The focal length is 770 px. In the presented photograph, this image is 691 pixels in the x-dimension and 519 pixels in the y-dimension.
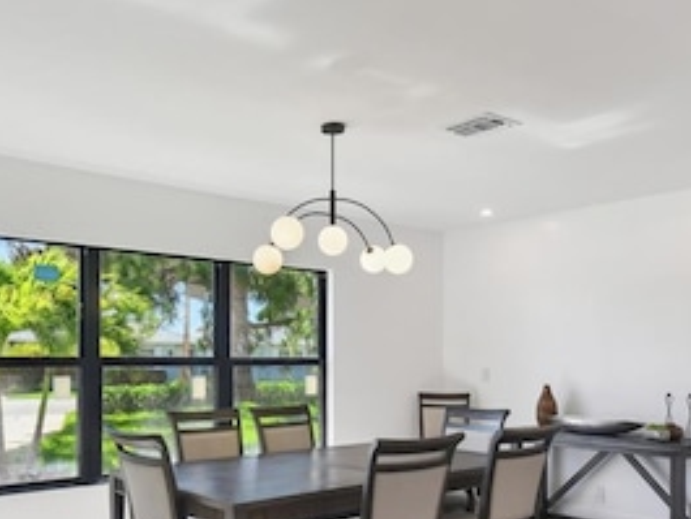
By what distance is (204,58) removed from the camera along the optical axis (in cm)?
301

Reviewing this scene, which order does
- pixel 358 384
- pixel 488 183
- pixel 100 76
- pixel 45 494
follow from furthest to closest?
pixel 358 384 → pixel 488 183 → pixel 45 494 → pixel 100 76

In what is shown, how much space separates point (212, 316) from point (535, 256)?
2592 millimetres

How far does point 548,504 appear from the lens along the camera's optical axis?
5.69 m

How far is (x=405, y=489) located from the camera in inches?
112

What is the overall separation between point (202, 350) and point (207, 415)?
1.08 meters

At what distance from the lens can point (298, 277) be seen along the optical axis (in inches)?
234

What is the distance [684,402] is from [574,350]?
0.89 meters

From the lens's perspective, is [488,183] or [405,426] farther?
[405,426]

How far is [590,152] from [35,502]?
3719mm

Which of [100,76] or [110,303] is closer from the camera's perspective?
[100,76]

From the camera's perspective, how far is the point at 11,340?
172 inches

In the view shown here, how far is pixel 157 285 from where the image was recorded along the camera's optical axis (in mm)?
5063

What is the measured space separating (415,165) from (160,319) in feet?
6.38

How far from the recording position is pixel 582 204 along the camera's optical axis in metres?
5.80

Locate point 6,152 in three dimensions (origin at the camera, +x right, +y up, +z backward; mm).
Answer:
(-1899, 579, -4333)

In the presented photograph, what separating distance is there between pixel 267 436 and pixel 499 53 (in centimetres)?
246

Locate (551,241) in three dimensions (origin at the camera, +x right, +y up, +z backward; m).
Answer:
(1.59, 0.11, -6.06)

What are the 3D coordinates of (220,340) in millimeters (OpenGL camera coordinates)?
(-891, -587, -5365)

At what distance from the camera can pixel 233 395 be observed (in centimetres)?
538

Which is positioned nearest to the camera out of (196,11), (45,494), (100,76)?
(196,11)

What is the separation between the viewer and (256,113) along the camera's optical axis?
3.63 m

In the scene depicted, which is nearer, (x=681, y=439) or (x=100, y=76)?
(x=100, y=76)
